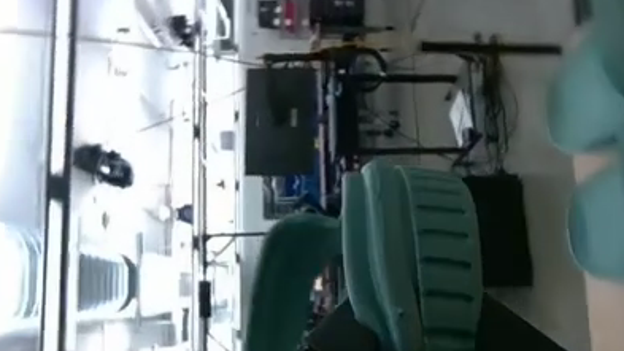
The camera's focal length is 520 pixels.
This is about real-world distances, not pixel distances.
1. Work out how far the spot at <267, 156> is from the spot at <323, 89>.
0.52 m
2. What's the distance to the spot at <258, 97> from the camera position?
Estimated at 3.16 m.
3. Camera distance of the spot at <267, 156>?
Looks like 3.14 m.
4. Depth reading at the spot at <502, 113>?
The depth is 2.89 m.
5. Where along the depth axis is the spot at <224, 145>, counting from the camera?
Roughly 4.75 m.
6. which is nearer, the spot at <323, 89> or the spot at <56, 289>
Pretty sure it's the spot at <56, 289>.
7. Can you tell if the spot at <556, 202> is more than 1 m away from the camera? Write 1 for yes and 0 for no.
1
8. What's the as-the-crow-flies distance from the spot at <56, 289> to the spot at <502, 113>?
It comes to 2.52 m.
